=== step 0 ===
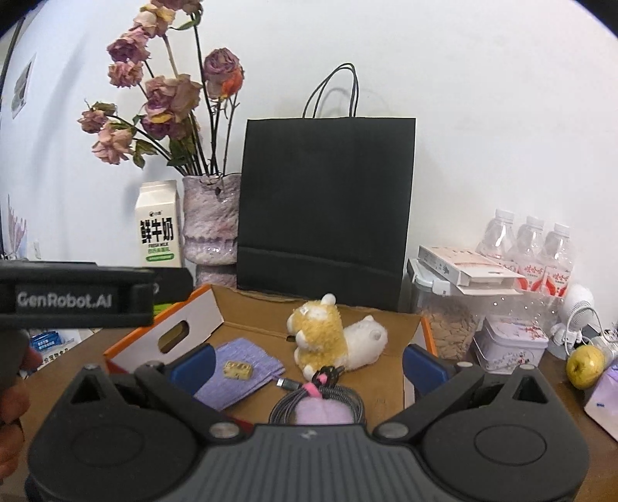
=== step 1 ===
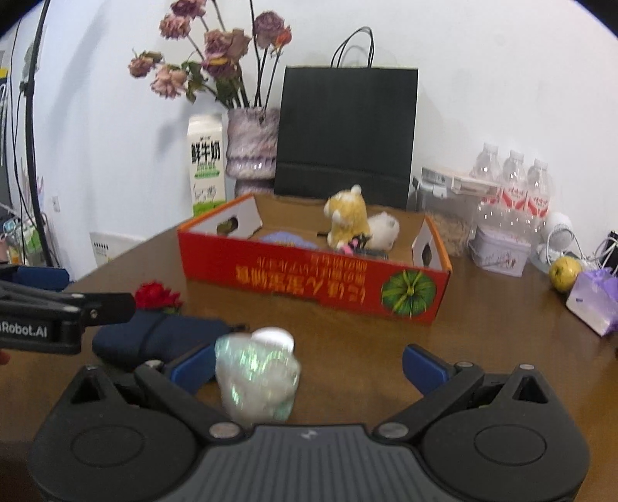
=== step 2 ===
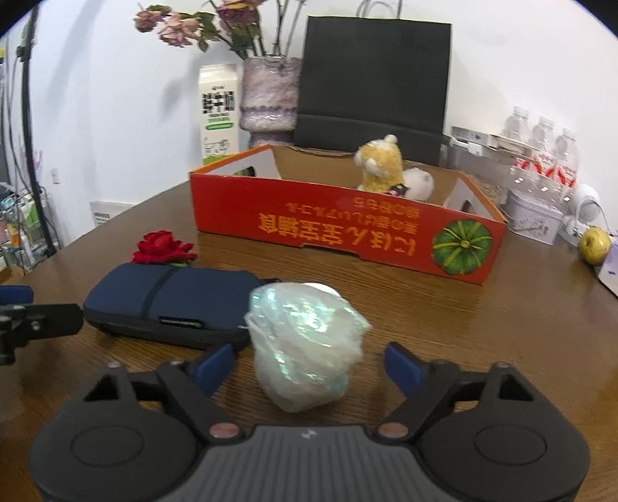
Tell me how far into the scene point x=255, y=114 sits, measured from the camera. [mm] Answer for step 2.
448 mm
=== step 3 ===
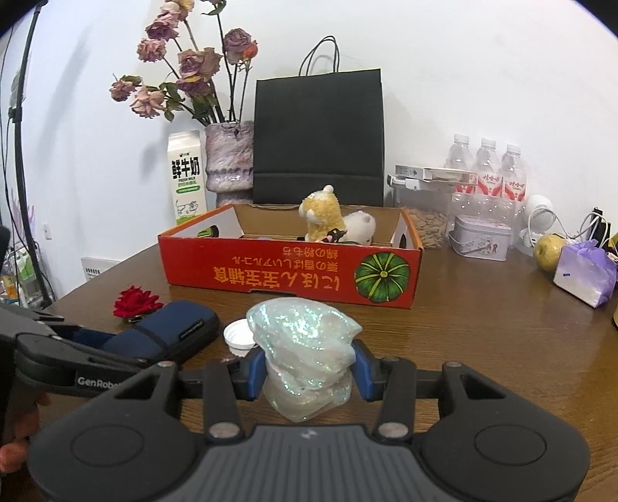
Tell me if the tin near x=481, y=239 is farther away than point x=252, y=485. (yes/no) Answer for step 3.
yes
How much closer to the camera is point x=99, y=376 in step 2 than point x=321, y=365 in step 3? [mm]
49 mm
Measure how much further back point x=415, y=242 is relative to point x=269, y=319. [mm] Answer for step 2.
130 mm
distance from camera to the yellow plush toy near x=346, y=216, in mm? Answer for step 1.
392 mm
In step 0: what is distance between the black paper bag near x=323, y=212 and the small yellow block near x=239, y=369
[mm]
228 mm
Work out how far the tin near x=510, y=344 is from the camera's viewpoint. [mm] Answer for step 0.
324 mm
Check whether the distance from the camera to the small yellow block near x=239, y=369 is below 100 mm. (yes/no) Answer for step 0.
no
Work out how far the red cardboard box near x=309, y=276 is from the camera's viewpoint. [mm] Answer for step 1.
312 mm
